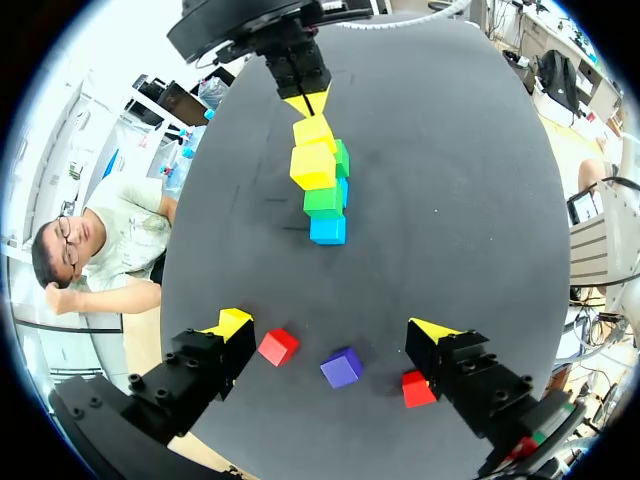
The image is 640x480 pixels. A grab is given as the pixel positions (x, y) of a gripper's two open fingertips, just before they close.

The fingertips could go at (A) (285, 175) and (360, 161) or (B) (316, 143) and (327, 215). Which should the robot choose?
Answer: A

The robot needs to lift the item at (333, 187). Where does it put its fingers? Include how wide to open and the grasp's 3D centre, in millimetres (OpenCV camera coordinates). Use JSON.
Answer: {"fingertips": [[287, 176], [358, 166]], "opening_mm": 70, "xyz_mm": [-8, -69, 188]}

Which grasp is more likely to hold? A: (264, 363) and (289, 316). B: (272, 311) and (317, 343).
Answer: A

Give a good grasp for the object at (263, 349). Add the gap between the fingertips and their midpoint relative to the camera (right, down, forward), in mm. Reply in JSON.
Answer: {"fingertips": [[262, 330], [305, 362]], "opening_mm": 66, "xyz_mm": [-55, 118, 222]}

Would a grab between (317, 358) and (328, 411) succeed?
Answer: No

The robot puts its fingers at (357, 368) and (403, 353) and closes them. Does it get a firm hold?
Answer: No

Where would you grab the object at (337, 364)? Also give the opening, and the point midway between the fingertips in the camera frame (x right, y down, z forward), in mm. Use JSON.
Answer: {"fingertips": [[317, 379], [374, 347]], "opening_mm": 76, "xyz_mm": [16, 128, 197]}

